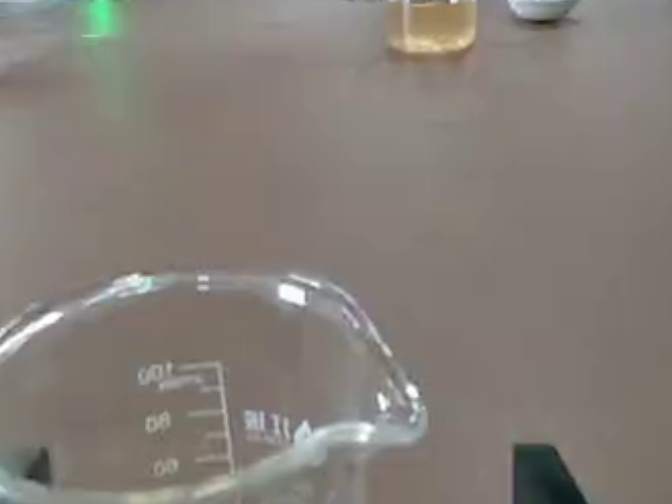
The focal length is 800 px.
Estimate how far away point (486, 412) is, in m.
0.207
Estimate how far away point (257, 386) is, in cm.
14.2
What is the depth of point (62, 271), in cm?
29.8
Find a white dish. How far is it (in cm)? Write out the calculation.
Position in the image: (535, 3)
Edges: (509, 3), (576, 3)
Apparent span = 576 - 509 = 67 px
Actual span ≈ 5.8 cm
Distance from the camera = focal length · actual span / apparent span = 800 · 5.8 / 67 = 69.3 cm
